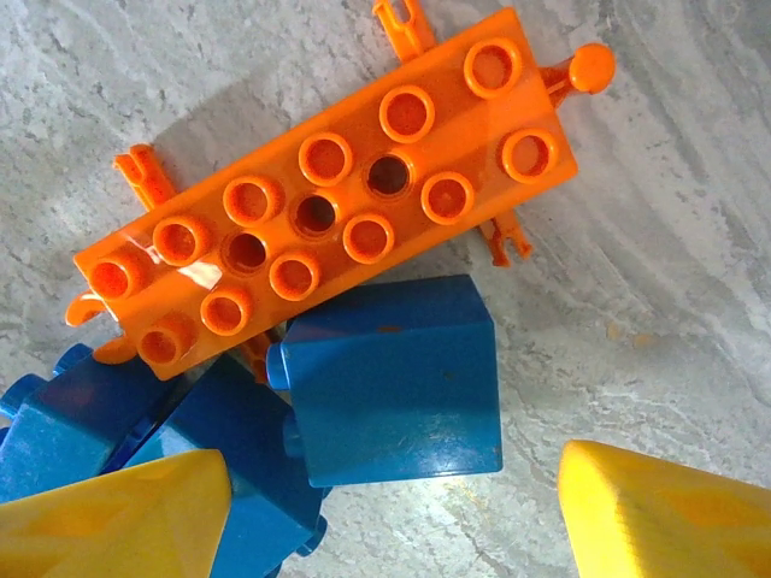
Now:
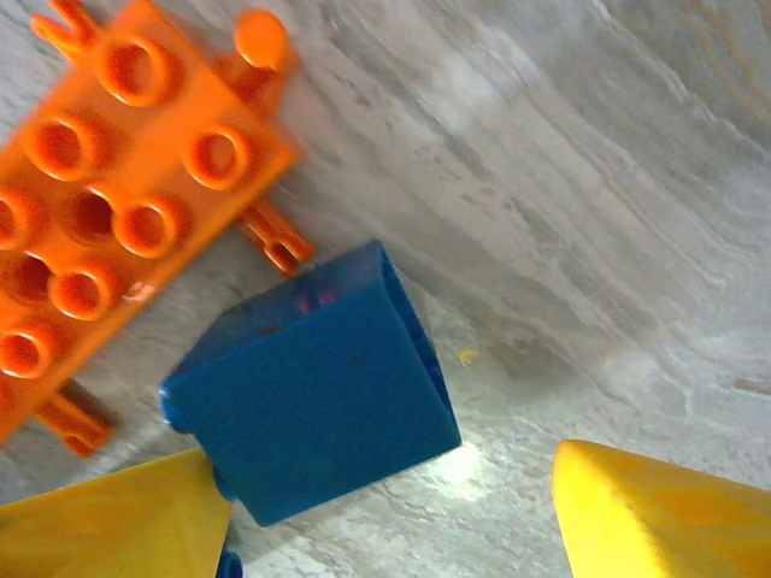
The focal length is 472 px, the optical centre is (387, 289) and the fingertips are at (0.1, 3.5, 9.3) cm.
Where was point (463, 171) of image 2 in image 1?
[684, 171]
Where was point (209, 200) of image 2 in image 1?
[499, 188]
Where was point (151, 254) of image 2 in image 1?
[440, 221]
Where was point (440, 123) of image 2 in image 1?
[676, 125]
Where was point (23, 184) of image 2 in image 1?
[349, 137]
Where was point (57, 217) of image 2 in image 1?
[366, 171]
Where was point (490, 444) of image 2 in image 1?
[639, 426]
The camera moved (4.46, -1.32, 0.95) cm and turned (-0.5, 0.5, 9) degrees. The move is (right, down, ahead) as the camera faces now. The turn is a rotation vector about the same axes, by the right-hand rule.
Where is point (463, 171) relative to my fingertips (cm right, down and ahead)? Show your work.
Same point in image 1: (684, 171)
Lens distortion: small
With the camera's turn undone = (684, 171) rotated by (0.5, -0.5, -9) degrees = (657, 123)
Shift in x = 657 - 463 = 194 px
Pixels from centre = 657 - 387 = 270 px
Depth = (focal length × move right - pixels from centre × move ahead) / shift = (472 × 4.46 - 270 × 0.95) / 194 = (2105.12 - 256.5) / 194 = 1848.62 / 194 = 9.5 cm
Right of the camera = (x - centre x) × depth / focal length = (463 - 387) × 9.5 / 472 = 1.5 cm
Down from the camera = (y - centre y) × depth / focal length = (171 - 289) × 9.5 / 472 = -2.4 cm
From the fingertips = (right, down, depth) - fingertips = (1.5, -2.4, 9.5) - (0.1, 3.5, 9.3) = (1.4, -5.9, 0.2) cm
Between the fingers? no
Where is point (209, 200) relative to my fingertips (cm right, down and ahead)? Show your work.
Same point in image 1: (499, 188)
Lens distortion: small
With the camera's turn undone = (499, 188) rotated by (0.5, -0.5, -9) degrees = (477, 168)
Shift in x = 477 - 209 = 268 px
Pixels from centre = 477 - 387 = 90 px
Depth = (focal length × move right - pixels from centre × move ahead) / shift = (472 × 4.46 - 90 × 0.95) / 268 = (2105.12 - 85.5) / 268 = 2019.62 / 268 = 7.5 cm
Right of the camera = (x - centre x) × depth / focal length = (209 - 387) × 7.5 / 472 = -2.8 cm
Down from the camera = (y - centre y) × depth / focal length = (200 - 289) × 7.5 / 472 = -1.4 cm
From the fingertips = (right, down, depth) - fingertips = (-2.8, -1.4, 7.5) - (0.1, 3.5, 9.3) = (-2.9, -4.9, -1.8) cm
Between the fingers? no
